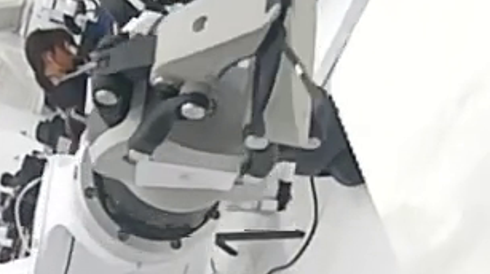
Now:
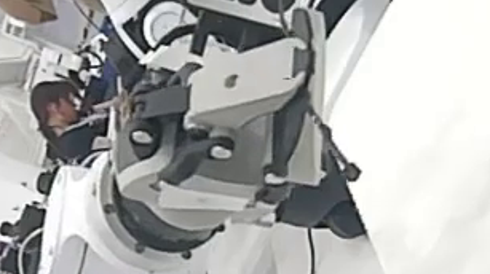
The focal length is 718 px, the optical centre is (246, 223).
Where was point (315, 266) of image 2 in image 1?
[317, 215]
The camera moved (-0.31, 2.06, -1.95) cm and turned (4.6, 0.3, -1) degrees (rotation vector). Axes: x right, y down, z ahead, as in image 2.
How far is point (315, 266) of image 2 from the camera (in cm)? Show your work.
In image 1: (317, 215)
Lens distortion: small
Corrected for the turn = (317, 215) rotated by (-4.6, -0.3, 1) degrees = (313, 274)
Parallax in y = 274 - 266 = 8 px, too small to triangulate
Depth by eye: about 217.9 cm
